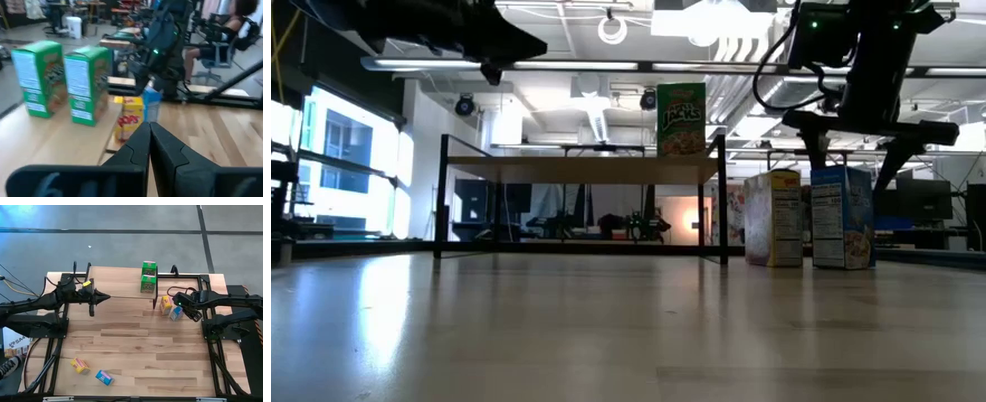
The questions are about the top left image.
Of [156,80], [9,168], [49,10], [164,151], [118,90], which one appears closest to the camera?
[164,151]

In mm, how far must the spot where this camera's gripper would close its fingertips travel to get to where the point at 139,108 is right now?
330

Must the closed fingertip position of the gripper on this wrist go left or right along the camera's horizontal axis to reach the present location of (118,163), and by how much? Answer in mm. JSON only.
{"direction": "left", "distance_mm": 17}

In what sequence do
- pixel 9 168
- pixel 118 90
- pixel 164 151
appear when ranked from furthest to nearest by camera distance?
pixel 118 90, pixel 9 168, pixel 164 151

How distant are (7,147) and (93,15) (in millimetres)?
5408

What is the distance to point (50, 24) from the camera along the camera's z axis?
5.129 m

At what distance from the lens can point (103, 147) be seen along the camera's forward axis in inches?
10.55

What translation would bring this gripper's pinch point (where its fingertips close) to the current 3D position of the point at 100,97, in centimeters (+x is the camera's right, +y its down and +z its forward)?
(-6.6, -2.2, 20.3)

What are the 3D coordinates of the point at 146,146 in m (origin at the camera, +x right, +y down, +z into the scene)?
(0.006, 0.020, 0.072)

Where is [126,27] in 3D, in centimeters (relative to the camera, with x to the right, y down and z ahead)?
(-6.6, -92.9, 232.7)

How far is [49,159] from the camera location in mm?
240

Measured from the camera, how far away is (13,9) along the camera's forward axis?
4.516 meters

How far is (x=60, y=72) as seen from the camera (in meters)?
0.333

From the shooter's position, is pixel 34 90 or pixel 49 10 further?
pixel 49 10

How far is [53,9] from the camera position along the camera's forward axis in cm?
485.3

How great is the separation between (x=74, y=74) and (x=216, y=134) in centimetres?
46.2

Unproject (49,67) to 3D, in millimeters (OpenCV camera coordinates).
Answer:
(-138, -52, 300)

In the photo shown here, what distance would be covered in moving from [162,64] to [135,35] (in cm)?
157.1

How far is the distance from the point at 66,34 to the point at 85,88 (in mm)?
5392

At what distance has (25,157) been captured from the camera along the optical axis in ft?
0.794

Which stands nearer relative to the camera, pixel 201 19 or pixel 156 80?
pixel 156 80

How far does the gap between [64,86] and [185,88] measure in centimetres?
49.4

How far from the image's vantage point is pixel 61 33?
502.6cm

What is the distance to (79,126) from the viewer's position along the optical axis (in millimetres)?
306

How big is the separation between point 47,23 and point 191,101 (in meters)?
5.683

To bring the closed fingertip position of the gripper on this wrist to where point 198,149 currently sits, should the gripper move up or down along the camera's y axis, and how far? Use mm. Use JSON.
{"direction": "down", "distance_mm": 118}
